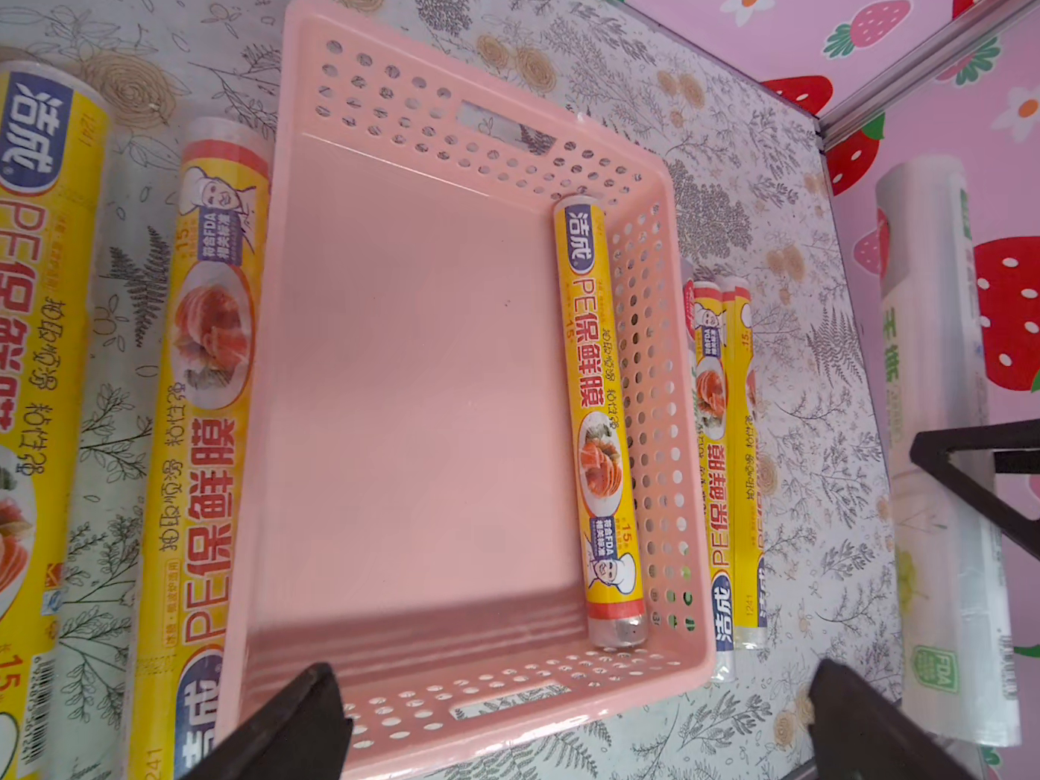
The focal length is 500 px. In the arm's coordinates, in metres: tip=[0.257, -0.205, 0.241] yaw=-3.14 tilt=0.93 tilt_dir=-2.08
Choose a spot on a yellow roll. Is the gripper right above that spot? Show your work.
Yellow roll: at (596, 429)
Spot straight below the gripper: (360, 603)
Error right in the picture ~ 0.134 m
Error up in the picture ~ 0.103 m
Picture right, in the arm's axes = (cos(yaw), sin(yaw)) = (cos(-3.14), sin(-3.14)) = (-1.000, -0.002)
Picture up, in the arm's axes = (-sin(yaw), cos(yaw)) = (0.002, -1.000)
Move = error right * picture right + error up * picture up = 0.134 * (-1.000, -0.002) + 0.103 * (0.002, -1.000) = (-0.134, -0.103) m
Target = tip + move = (0.257, -0.205) + (-0.134, -0.103) = (0.123, -0.308) m
Length of the move = sqrt((-0.134)**2 + (-0.103)**2) = 0.169 m
Lined up (within 0.02 m)? 0.169 >= 0.02, so no
